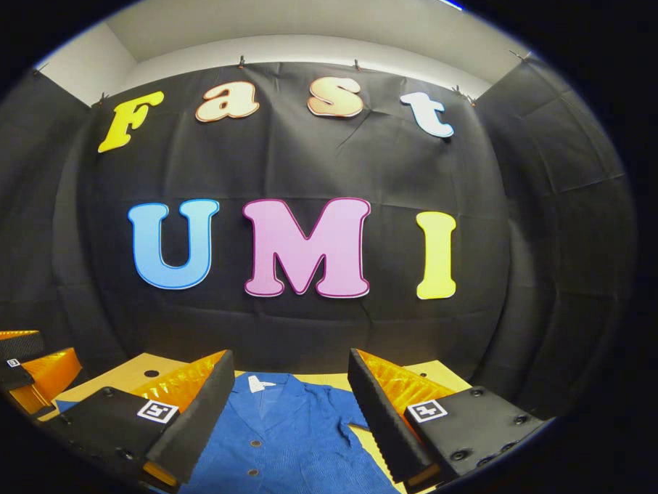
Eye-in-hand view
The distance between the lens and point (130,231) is 54.4cm.
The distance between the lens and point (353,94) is 72.2cm.
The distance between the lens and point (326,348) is 66.8cm.
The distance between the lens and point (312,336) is 66.1cm.
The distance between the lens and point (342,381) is 62.1cm.
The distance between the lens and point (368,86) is 74.2cm.
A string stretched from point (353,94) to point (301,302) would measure 87.3cm.
